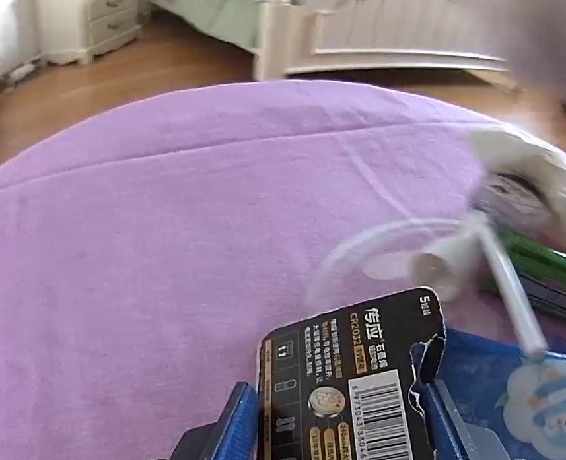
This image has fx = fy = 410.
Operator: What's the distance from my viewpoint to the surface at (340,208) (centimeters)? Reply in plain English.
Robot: The distance from the camera to the surface at (340,208) is 20.1 cm.
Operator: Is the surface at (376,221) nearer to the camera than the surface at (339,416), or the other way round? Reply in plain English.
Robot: When the surface at (339,416) and the surface at (376,221) are compared by distance to the camera, the closer is the surface at (339,416).
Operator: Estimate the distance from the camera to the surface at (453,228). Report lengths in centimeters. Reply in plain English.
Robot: Relative to the camera, the surface at (453,228) sits at a depth of 19.9 cm.
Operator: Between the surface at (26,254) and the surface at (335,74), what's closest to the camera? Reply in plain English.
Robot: The surface at (26,254) and the surface at (335,74) differ in depth, and the closer of them is the surface at (26,254).
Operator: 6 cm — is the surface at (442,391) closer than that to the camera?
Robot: Nope
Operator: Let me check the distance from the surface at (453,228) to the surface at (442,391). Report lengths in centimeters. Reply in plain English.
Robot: The distance separating the surface at (453,228) and the surface at (442,391) is roughly 12.6 cm.
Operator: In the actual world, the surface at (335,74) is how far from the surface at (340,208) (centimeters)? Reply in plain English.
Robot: The real-world distance between the surface at (335,74) and the surface at (340,208) is approximately 182.3 cm.
